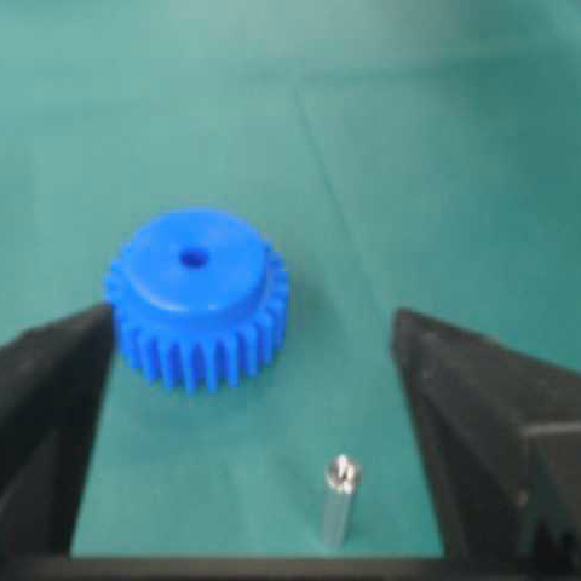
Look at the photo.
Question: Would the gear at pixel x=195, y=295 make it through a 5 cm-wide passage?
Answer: no

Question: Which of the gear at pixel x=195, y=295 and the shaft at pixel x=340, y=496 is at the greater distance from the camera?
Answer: the gear

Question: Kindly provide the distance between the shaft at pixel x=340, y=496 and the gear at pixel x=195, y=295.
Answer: 9.8 cm

